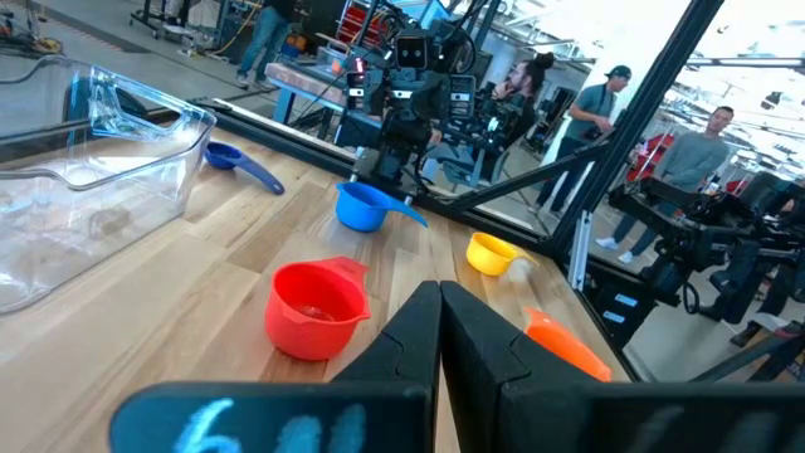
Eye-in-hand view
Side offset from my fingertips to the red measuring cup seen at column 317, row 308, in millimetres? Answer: 89 mm to the left
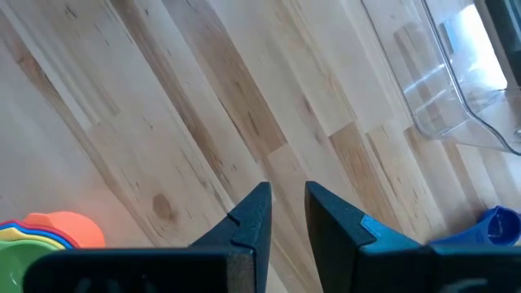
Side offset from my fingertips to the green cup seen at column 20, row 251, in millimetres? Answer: 197 mm to the left
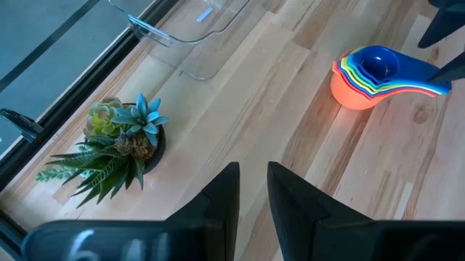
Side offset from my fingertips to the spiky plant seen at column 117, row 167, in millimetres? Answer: 136 mm to the left
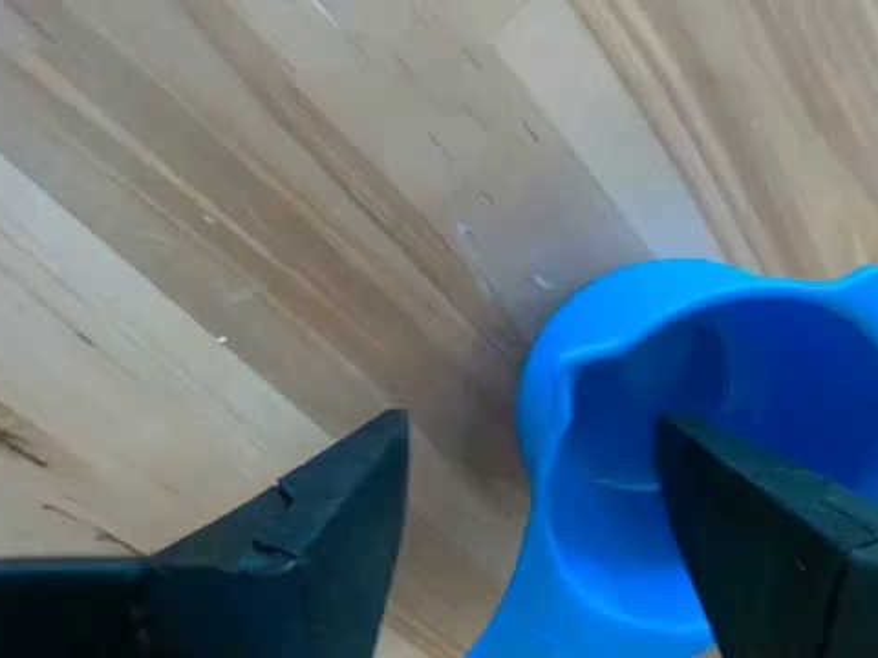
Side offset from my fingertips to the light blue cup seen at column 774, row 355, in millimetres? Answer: 56 mm to the right
